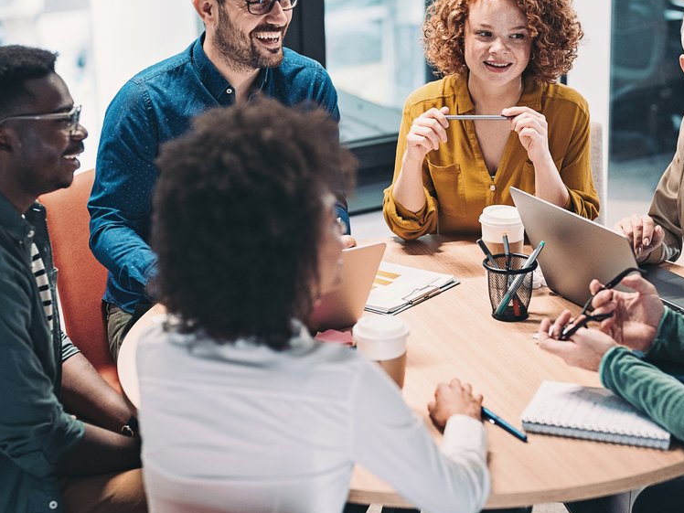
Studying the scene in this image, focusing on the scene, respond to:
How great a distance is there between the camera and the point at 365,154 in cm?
412

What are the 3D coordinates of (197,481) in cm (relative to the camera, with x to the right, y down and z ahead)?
(-18, 28, 133)

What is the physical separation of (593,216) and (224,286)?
5.27 feet

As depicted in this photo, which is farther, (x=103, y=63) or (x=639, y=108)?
(x=639, y=108)

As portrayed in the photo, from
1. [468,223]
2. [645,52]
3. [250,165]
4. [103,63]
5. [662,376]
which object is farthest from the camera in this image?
[645,52]

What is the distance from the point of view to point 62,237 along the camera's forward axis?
2655mm

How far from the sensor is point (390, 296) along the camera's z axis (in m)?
2.23

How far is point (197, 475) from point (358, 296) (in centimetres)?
74

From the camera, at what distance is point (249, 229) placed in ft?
4.13

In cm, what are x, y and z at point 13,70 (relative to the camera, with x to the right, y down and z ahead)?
(-55, -31, 184)

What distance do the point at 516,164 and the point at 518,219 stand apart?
47 cm

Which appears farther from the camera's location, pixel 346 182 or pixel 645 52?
pixel 645 52

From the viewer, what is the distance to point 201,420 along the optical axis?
1301 millimetres

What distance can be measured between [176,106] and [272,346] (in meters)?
1.52

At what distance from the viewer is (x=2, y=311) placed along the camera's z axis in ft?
5.70

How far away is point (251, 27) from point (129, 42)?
1.12 metres

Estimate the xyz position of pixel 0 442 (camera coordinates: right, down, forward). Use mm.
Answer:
(-550, 301, 1768)

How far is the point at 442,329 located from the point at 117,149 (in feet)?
3.38

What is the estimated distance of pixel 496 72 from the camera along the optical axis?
267cm

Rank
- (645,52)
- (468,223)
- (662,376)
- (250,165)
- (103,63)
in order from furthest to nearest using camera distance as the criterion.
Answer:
(645,52)
(103,63)
(468,223)
(662,376)
(250,165)

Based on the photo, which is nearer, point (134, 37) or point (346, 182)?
point (346, 182)

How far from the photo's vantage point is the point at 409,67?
4.30 m

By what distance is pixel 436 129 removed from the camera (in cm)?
255
